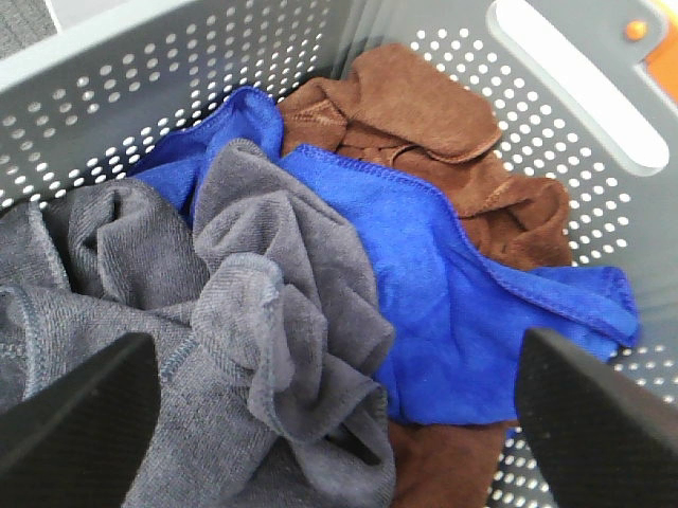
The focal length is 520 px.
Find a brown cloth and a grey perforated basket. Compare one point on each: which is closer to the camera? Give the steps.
Brown cloth: pixel (398, 115), depth ≈ 30.8 cm
Grey perforated basket: pixel (90, 95), depth ≈ 21.9 cm
Comparison: 21.9 < 30.8
Closer to the camera: grey perforated basket
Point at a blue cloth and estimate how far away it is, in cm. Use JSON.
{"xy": [460, 309], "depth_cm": 30.0}
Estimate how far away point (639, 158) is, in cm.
26.2
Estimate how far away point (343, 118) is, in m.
0.320
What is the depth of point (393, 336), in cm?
27.1
